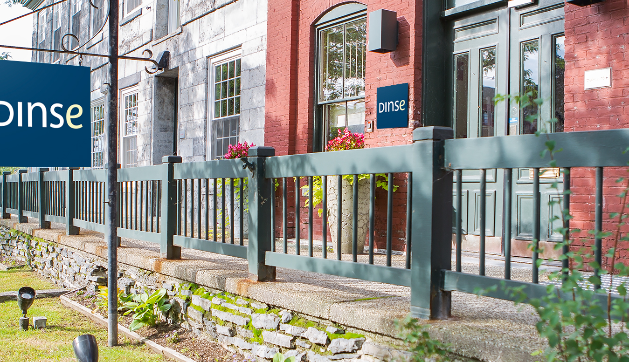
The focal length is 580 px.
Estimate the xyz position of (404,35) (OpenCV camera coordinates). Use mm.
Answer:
(1017, -1657, 6525)

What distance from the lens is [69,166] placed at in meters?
5.74

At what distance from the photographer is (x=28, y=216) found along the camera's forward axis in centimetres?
1151

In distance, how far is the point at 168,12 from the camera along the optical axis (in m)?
12.1

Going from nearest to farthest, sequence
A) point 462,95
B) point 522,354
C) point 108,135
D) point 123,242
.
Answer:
point 522,354 → point 108,135 → point 462,95 → point 123,242

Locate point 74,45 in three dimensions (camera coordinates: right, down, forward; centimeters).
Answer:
(-701, -395, 1691)

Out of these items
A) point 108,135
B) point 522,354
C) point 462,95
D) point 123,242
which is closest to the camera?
point 522,354

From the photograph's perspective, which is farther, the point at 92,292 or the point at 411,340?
the point at 92,292

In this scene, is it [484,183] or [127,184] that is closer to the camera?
[484,183]

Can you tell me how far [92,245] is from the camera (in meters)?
7.27

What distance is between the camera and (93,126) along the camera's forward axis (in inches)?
652

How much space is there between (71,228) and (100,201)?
1.39 metres

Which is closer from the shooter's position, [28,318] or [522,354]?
[522,354]

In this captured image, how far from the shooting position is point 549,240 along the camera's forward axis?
520cm

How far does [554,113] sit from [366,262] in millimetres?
2258

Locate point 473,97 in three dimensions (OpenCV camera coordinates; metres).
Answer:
(1.70, -0.89, 6.16)

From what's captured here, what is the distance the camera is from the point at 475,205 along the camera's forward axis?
6.20 meters

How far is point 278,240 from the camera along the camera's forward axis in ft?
26.2

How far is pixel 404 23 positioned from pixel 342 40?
1.30m

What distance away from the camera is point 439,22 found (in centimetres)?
647

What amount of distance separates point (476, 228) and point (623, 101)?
208cm

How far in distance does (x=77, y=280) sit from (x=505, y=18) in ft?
20.8

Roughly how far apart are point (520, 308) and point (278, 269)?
10.9 feet
